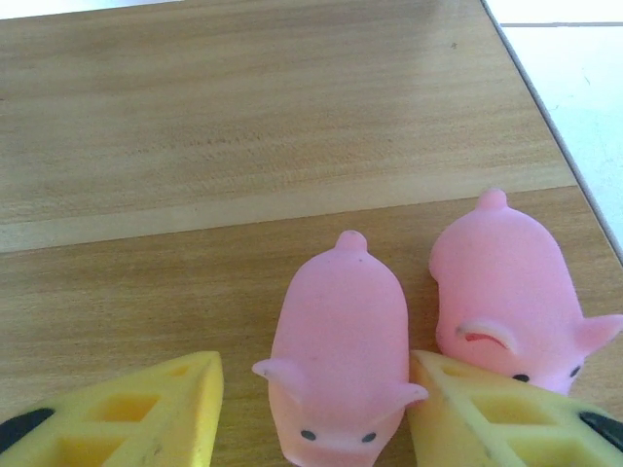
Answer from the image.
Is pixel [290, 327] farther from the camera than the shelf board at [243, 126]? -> no
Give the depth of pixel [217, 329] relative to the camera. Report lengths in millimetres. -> 103 mm
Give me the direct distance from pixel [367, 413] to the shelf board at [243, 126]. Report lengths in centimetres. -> 10 cm
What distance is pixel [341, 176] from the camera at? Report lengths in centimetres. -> 12 cm
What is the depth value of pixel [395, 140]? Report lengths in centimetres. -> 13 cm
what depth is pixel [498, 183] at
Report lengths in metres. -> 0.12 m
